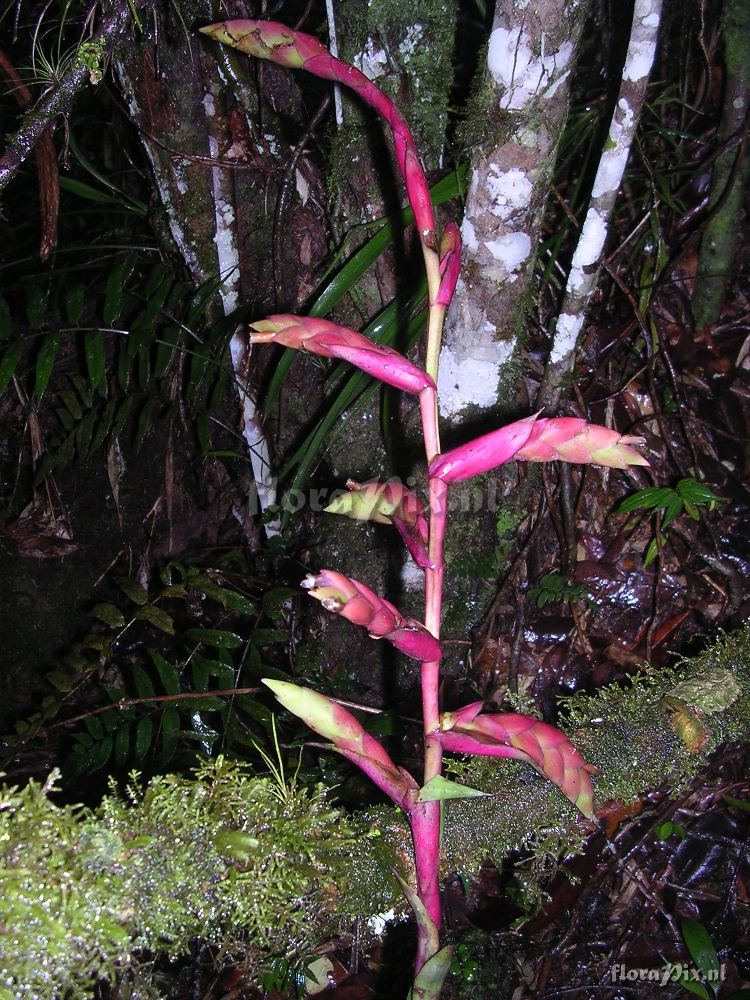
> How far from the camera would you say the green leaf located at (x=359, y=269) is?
Approximately 0.763 m.
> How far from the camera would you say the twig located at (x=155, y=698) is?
Approximately 0.754 m.
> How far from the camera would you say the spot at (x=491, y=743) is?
Approximately 0.462 m.
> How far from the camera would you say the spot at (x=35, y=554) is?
Approximately 1.066 m.
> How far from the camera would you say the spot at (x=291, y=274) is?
Approximately 0.950 m.
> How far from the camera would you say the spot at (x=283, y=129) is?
Approximately 0.944 m.
